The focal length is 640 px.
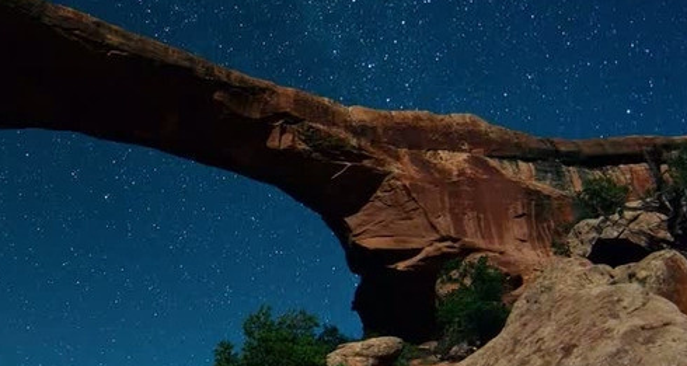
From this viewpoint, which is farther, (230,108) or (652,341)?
(230,108)

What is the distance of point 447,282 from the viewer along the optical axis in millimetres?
33656

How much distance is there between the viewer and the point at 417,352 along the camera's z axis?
109ft

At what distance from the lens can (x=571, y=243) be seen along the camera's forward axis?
35230mm

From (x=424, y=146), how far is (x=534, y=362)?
2828cm

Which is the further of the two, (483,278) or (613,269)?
(483,278)

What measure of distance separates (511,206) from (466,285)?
21.0ft

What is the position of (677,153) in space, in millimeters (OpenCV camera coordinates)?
(15509, -1206, 35765)

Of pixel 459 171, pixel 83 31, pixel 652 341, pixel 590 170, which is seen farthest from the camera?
pixel 590 170

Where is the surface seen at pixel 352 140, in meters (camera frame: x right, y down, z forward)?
(0.24, -2.06, 33.55)

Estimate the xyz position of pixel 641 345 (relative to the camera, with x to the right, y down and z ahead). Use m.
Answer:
(3.30, 1.90, 8.19)

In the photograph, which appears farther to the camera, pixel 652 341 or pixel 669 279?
pixel 669 279

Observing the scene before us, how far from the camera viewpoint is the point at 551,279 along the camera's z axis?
12.6m

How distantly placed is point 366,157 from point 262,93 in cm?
655

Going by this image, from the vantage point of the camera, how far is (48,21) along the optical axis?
23127mm

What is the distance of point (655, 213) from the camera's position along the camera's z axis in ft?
110

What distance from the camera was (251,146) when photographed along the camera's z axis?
31.0m

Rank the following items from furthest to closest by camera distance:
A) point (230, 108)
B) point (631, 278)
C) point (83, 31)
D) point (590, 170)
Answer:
point (590, 170), point (230, 108), point (83, 31), point (631, 278)

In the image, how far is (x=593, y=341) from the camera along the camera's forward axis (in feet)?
29.3

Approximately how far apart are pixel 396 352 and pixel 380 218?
6.92 m

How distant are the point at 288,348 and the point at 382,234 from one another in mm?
10454

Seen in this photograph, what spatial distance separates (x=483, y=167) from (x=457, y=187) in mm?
2391

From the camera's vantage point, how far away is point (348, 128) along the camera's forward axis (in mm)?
34178
